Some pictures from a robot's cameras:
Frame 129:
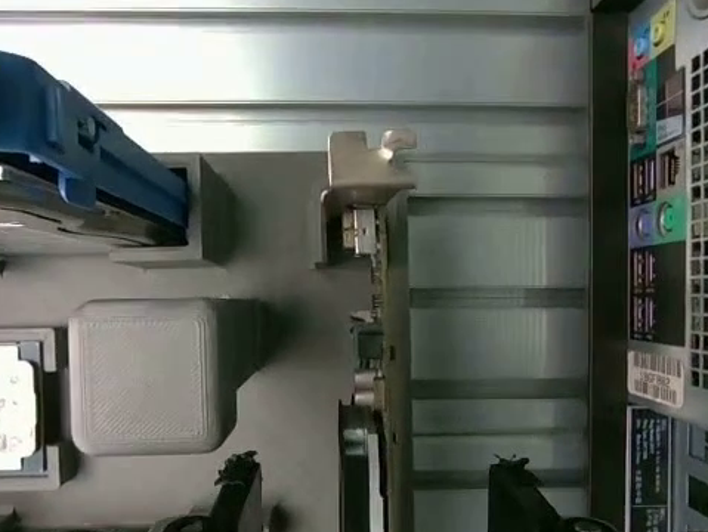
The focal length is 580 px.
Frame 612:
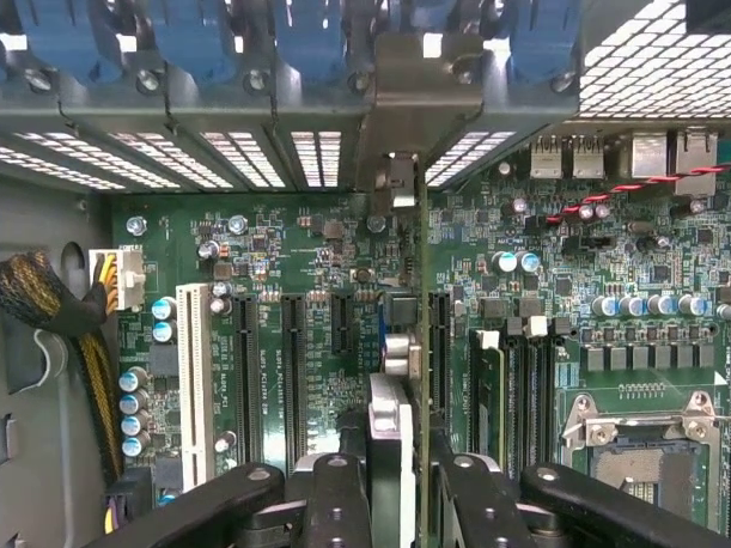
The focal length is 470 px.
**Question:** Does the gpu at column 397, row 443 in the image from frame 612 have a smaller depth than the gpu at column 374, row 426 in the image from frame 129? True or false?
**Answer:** True

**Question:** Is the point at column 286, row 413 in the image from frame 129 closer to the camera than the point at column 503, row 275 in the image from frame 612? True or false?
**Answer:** False

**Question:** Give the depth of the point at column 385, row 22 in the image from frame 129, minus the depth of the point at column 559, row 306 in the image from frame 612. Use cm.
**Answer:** 4.7

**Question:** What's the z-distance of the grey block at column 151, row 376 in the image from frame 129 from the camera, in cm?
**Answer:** 10.3

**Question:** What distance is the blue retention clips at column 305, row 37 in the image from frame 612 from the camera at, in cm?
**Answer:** 8.2

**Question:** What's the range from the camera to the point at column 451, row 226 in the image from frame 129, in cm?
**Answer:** 25.4

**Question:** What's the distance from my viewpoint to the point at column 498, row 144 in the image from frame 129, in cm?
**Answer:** 25.6

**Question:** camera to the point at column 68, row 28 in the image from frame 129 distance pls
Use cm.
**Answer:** 25.5

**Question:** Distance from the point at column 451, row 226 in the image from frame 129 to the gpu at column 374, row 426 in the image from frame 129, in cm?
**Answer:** 11.0

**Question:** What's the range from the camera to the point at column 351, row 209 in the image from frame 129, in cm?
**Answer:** 17.4

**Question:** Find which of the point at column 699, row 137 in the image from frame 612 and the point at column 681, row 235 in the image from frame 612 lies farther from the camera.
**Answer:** point at column 681, row 235 in the image from frame 612

